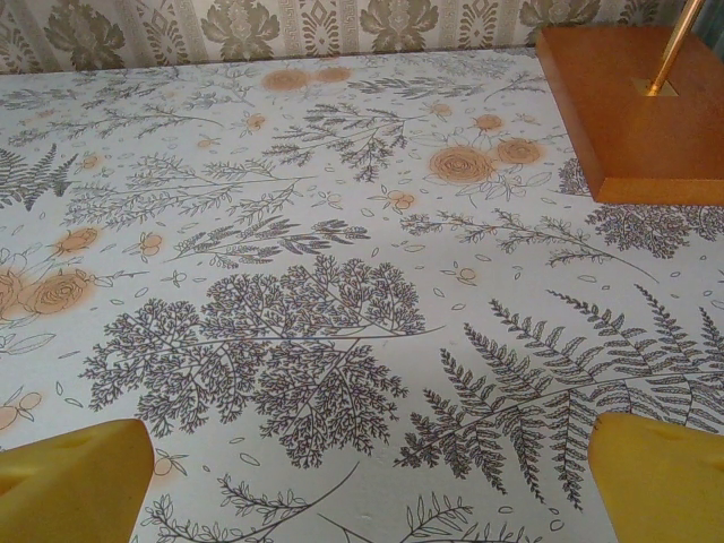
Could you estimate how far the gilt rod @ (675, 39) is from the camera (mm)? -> 283
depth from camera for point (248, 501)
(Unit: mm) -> 158
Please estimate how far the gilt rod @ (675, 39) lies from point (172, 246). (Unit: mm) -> 340
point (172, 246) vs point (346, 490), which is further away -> point (172, 246)
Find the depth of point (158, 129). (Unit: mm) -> 329
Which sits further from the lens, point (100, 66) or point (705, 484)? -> point (100, 66)
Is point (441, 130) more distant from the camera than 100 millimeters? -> Yes
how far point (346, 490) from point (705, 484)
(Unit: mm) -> 121
